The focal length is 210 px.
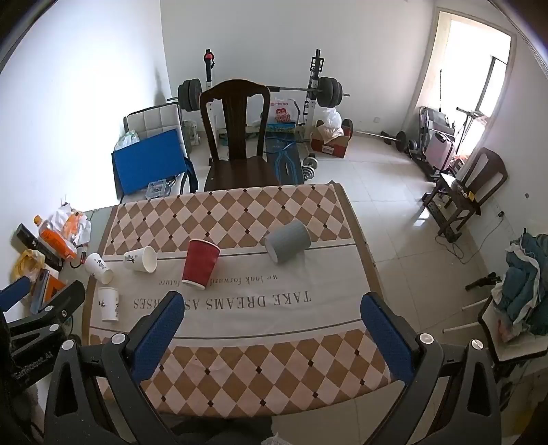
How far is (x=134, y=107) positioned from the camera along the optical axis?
1.132 metres

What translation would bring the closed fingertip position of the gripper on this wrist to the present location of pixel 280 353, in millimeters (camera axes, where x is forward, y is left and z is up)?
(311, -19, -249)

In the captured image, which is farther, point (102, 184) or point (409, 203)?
point (409, 203)

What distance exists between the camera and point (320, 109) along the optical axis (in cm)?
189.0

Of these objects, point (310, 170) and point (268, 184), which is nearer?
point (268, 184)

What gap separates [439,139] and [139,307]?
3.031m

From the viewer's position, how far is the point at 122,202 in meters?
1.097

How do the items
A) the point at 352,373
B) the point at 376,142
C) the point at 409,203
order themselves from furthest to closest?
the point at 376,142, the point at 409,203, the point at 352,373

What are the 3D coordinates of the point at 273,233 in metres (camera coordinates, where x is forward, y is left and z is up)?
(0.545, -0.004, -0.002)

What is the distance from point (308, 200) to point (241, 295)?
0.394 m

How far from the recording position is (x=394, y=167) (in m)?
2.135

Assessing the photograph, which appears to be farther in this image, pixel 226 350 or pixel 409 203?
pixel 409 203

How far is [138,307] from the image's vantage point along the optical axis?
477 millimetres

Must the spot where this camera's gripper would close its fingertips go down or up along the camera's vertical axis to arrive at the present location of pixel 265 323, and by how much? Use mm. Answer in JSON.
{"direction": "down", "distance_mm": 185}

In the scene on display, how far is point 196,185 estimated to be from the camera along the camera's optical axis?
57.13 inches

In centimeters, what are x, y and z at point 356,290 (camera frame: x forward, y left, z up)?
(53.7, -23.2, -15.9)

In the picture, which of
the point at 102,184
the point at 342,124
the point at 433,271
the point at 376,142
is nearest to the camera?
the point at 102,184

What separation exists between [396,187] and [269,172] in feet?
4.782

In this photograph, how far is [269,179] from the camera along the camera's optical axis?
4.189 ft

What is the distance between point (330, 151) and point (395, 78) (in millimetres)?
1422

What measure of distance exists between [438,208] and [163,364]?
2547 millimetres

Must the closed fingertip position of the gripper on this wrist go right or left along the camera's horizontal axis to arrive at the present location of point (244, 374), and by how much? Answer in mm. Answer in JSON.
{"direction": "left", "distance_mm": 67}

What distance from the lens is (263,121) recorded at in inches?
47.40

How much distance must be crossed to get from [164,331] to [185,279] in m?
0.437

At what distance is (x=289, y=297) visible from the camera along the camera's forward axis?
1.720 feet

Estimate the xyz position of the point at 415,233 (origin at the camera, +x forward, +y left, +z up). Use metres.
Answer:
(1.585, -1.293, -0.004)

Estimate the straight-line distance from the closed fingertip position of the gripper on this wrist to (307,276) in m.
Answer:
0.448
